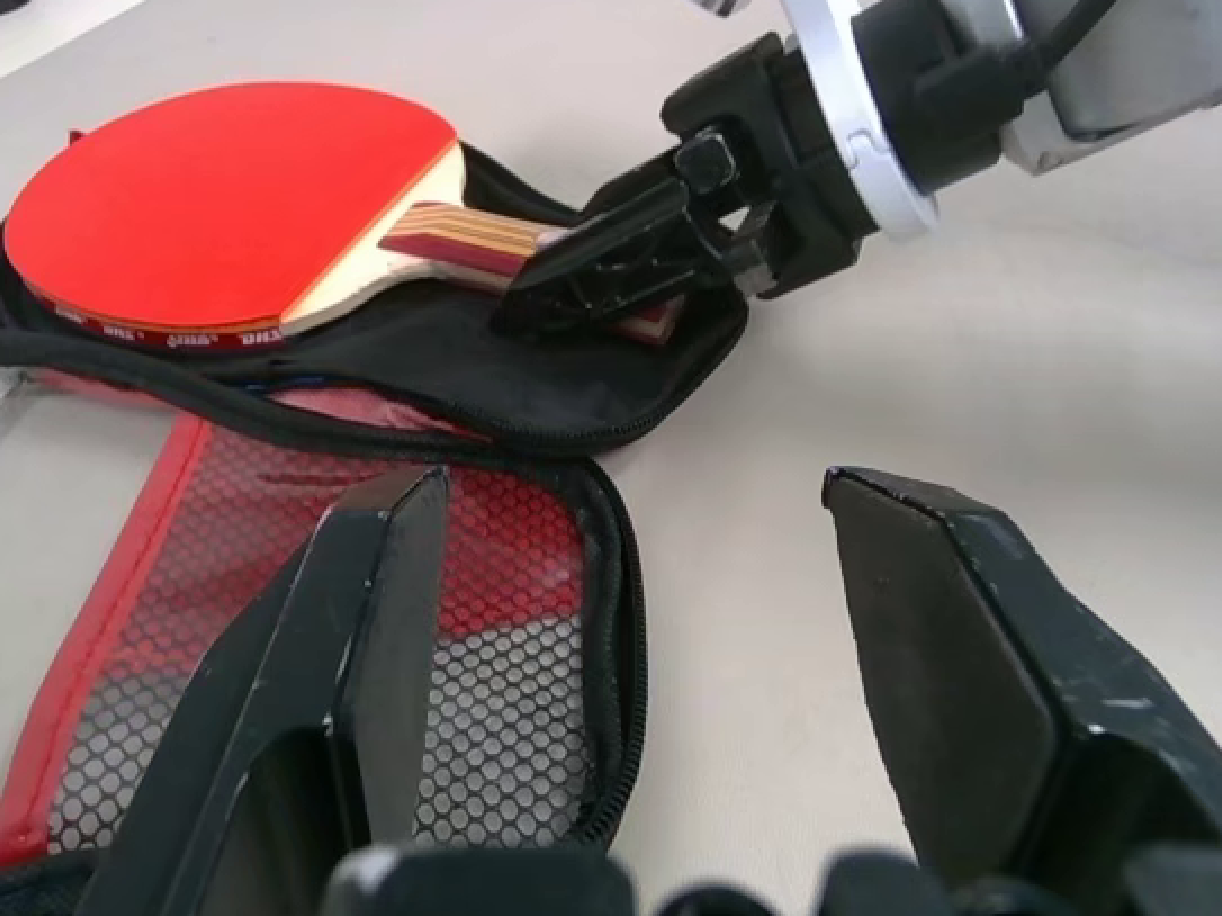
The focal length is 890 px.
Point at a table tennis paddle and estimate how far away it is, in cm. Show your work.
Pixel: (230, 214)
Edges: (15, 271), (464, 162)
Span in the image = sqrt((464 - 15)^2 + (271 - 162)^2) = 462 px
Real span ≈ 15.1 cm
Distance = focal length * real span / span in the image = 890 * 15.1 / 462 = 29.1 cm
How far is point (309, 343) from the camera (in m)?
0.262
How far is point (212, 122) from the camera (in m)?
0.340
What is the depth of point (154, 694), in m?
0.187
